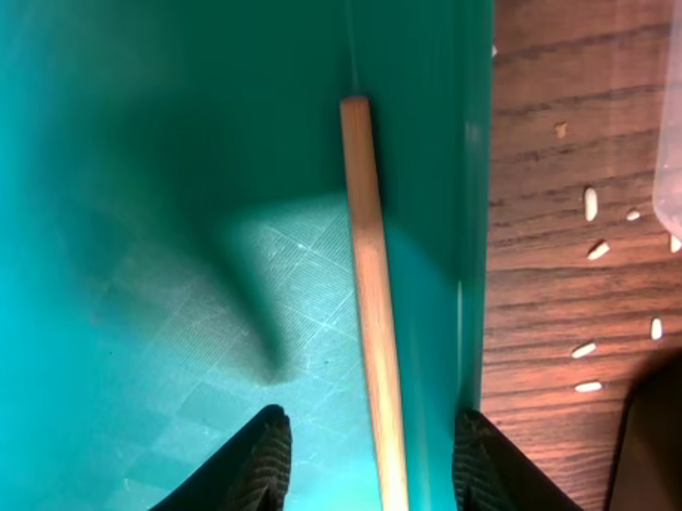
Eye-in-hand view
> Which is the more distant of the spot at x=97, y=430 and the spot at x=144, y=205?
the spot at x=97, y=430
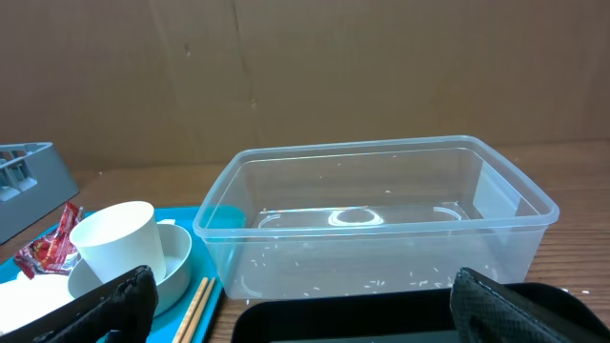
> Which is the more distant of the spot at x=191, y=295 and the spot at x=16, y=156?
the spot at x=16, y=156
